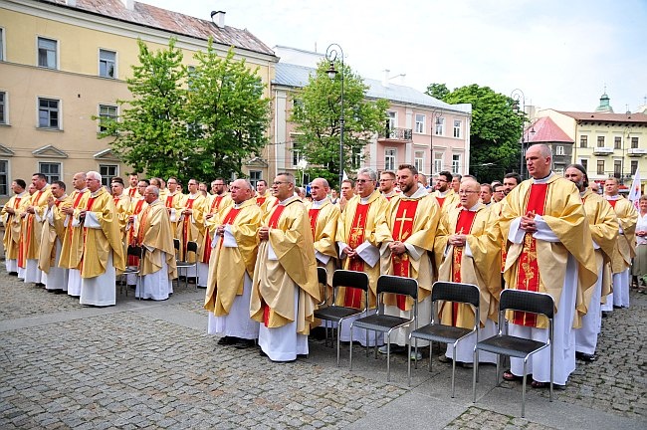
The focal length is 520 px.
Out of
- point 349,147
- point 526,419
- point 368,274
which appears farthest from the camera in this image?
point 349,147

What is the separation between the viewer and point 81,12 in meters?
25.5

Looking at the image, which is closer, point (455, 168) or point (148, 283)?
point (148, 283)

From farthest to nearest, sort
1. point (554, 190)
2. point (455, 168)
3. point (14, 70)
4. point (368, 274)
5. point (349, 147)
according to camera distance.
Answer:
1. point (455, 168)
2. point (349, 147)
3. point (14, 70)
4. point (368, 274)
5. point (554, 190)

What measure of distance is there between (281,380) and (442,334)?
71.1 inches

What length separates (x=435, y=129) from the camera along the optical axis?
45406 mm

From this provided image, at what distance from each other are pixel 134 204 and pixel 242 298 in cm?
538

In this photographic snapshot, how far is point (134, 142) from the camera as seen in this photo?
24.9 m

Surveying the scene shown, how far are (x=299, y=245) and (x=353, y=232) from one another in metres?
1.09

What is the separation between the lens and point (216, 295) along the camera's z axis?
6.93 m

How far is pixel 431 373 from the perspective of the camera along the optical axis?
587 centimetres

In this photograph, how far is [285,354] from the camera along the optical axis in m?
6.32

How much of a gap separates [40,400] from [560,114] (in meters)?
65.6

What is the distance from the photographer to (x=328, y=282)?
281 inches

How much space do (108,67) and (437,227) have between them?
2558 cm

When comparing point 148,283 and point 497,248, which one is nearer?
point 497,248

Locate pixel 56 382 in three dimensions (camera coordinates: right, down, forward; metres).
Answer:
(-2.80, 1.76, 5.46)

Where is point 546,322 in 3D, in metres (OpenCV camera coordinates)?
(2.25, 1.09, 5.23)

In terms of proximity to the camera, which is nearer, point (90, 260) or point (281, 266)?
point (281, 266)

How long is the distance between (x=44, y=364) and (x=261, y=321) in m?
2.53

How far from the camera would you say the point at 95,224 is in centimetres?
931

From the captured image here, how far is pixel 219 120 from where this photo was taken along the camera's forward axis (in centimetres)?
2531

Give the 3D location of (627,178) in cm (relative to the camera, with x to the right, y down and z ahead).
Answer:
(3576, -427, 6122)
